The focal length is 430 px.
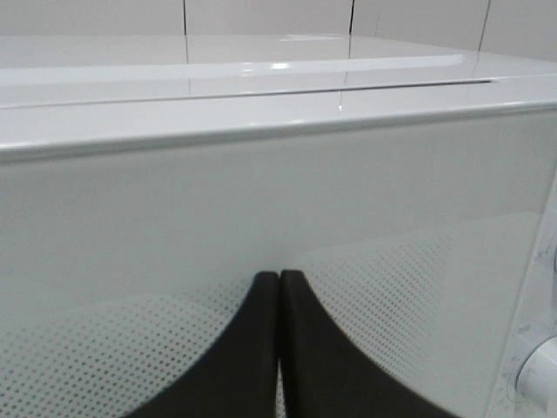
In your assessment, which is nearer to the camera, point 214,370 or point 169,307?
point 214,370

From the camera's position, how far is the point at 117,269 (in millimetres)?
111

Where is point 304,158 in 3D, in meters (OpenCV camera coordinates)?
(0.008, -0.009, 0.121)

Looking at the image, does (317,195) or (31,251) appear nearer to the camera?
(31,251)

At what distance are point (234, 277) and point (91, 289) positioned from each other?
3.8 centimetres

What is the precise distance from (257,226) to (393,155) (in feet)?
0.157

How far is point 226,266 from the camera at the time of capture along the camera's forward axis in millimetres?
123

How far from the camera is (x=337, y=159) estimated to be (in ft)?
0.411

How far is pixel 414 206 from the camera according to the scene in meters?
0.143

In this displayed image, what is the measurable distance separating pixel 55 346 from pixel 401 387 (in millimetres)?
89

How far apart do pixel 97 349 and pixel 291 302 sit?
57mm

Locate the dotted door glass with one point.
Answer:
(131, 226)

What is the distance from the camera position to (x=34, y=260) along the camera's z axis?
4.03 inches

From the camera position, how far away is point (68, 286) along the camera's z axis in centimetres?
10.8

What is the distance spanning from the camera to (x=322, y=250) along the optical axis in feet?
0.441

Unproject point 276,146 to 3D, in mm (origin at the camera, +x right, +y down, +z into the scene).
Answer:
(0, -12, 117)

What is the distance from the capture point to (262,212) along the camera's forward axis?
12.2 cm

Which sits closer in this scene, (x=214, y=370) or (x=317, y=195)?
(x=214, y=370)
